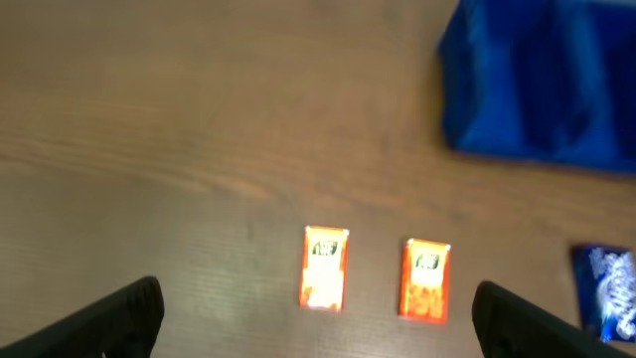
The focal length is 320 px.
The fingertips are 18 cm off the work surface.
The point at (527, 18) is 5 cm above the work surface.
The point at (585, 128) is 7 cm above the work surface.
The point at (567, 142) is 5 cm above the work surface.
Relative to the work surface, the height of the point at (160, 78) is 0 cm.
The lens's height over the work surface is 28 cm.
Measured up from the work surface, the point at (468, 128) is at 5 cm.
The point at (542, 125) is 3 cm above the work surface.
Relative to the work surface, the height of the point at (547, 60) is 5 cm.
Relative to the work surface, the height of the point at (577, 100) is 7 cm.
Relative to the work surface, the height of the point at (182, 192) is 0 cm.
